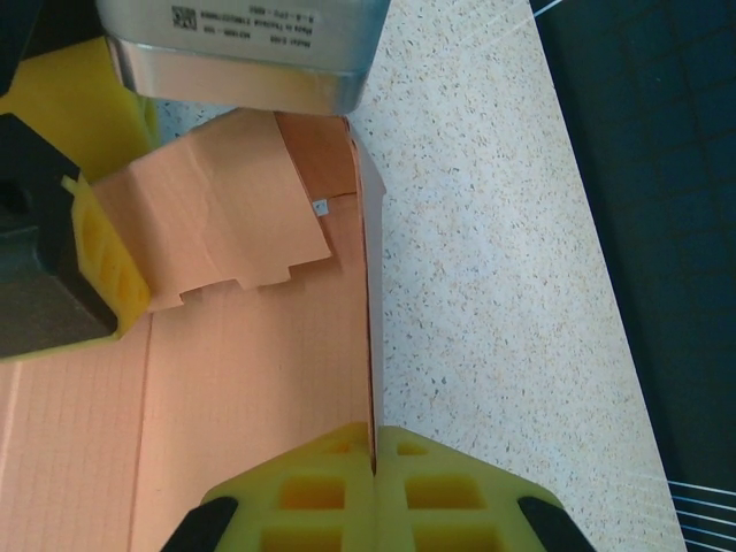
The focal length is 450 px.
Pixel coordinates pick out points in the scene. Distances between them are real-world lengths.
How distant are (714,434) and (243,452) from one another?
49.3cm

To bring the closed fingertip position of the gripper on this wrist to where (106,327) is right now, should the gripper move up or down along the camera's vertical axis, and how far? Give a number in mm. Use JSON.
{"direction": "up", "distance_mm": 24}

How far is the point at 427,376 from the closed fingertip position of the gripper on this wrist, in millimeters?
175

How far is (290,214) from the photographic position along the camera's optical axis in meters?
0.114

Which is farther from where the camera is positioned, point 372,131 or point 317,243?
point 372,131

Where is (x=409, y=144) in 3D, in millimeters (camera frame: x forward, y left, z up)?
(278, -25, 84)

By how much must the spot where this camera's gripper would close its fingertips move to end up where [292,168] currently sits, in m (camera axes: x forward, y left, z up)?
(0.013, 0.020, 0.061)

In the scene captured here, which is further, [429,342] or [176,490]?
[429,342]

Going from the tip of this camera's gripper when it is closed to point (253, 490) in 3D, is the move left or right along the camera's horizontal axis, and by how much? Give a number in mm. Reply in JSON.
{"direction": "left", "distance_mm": 18}

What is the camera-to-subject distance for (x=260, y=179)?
0.109 m

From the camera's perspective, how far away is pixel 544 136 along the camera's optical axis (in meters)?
0.385

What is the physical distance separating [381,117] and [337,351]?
0.180m

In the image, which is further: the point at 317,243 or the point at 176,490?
the point at 176,490

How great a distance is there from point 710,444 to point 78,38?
57.3 cm

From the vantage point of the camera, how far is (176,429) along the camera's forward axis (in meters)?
0.146

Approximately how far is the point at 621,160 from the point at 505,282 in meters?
0.198

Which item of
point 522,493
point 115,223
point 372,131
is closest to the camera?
point 522,493

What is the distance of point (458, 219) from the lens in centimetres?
29.9

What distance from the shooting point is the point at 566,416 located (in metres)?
0.354

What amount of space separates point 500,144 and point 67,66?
0.292 meters

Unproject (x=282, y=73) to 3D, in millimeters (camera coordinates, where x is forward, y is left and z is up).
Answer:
(69, 13, 32)

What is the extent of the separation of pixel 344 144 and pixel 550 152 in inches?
13.24

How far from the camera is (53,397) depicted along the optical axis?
0.141 metres

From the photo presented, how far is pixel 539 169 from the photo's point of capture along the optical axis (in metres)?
0.374

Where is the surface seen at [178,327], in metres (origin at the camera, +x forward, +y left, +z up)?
(0.151, 0.064, -0.016)

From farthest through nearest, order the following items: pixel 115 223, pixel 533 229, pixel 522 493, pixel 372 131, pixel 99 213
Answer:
1. pixel 533 229
2. pixel 372 131
3. pixel 115 223
4. pixel 99 213
5. pixel 522 493

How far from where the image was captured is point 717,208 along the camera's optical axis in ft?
1.233
